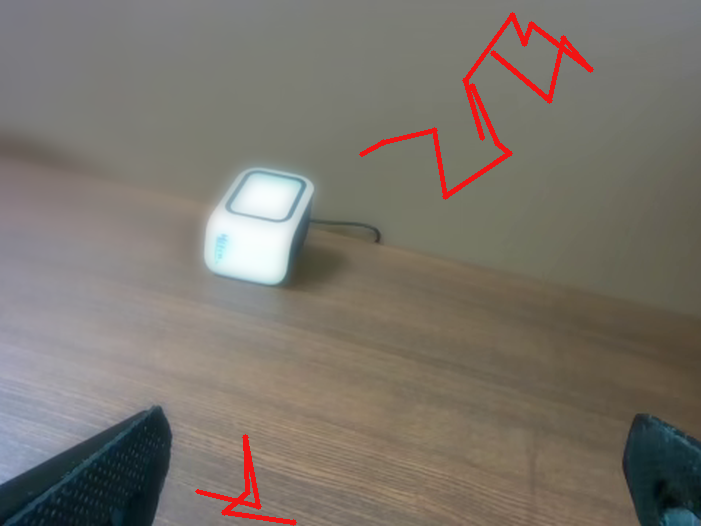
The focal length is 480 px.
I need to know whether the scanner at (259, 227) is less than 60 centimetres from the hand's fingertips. Yes.
